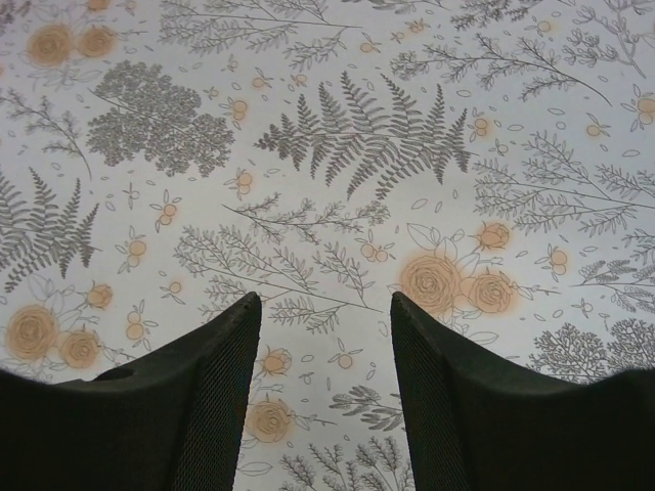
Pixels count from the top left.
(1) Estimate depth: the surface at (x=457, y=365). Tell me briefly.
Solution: Somewhere near 8.0 centimetres.
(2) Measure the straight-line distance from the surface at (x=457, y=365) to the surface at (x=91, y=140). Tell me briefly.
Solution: 33.6 centimetres
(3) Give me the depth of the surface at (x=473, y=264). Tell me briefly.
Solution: Close to 27.4 centimetres.
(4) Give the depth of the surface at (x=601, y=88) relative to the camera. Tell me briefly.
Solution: Maybe 28.9 centimetres.
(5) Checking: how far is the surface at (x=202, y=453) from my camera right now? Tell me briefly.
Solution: Close to 8.1 centimetres.
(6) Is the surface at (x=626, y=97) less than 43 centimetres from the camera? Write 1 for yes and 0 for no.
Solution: 1
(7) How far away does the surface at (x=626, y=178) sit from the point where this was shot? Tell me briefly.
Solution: Approximately 27.6 centimetres.
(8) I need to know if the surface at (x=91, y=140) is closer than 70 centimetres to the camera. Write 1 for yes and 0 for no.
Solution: 1
